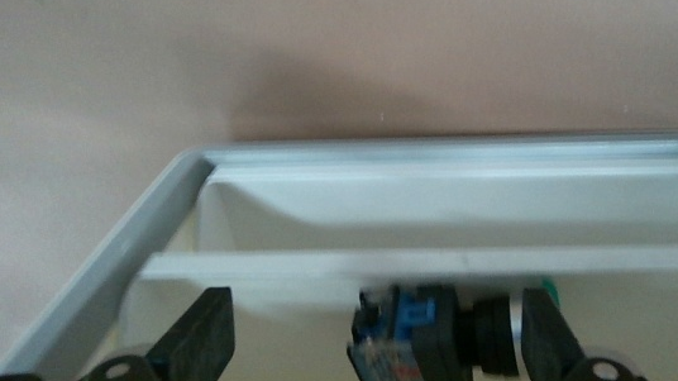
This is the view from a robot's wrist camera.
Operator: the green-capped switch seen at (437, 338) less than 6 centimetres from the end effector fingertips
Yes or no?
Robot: Yes
